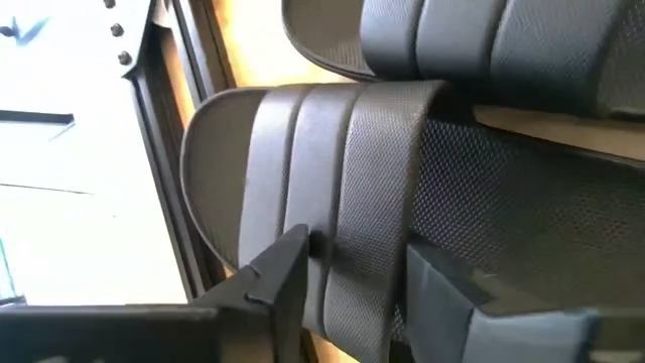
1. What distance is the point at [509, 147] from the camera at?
4.6 inches
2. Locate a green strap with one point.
I don't see the green strap anywhere in the frame.
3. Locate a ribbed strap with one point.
[323, 151]
